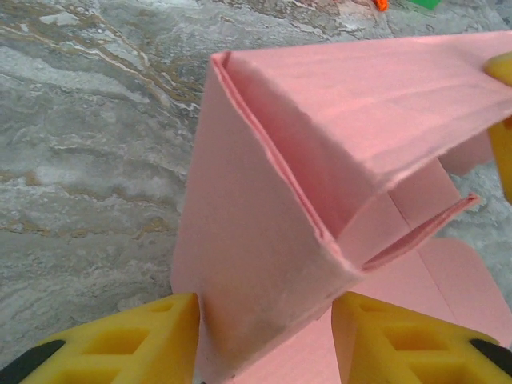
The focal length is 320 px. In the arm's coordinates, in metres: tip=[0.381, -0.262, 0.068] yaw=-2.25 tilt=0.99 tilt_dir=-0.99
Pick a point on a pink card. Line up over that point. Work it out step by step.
Pink card: pixel (318, 182)
Where the gripper would land: (216, 322)
Offset right in the picture ≈ -0.013 m, ignoring height (the point only appears right of the landing spot because of the viewpoint)
Offset up in the picture ≈ 0.014 m
Picture right, in the arm's axes = (cos(yaw), sin(yaw)) = (cos(-2.25), sin(-2.25)) = (-0.628, -0.778)
Picture up, in the arm's axes = (-sin(yaw), cos(yaw)) = (0.778, -0.628)
Move = offset right * picture right + offset up * picture up = -0.013 * (-0.628, -0.778) + 0.014 * (0.778, -0.628) = (0.019, 0.001) m
New position = tip + move = (0.381, -0.262) + (0.019, 0.001) = (0.400, -0.261) m
Distance to move = sqrt(0.019^2 + 0.001^2) = 0.019 m
Lined up to begin with (within 0.02 m)? 0.019 < 0.02, so yes
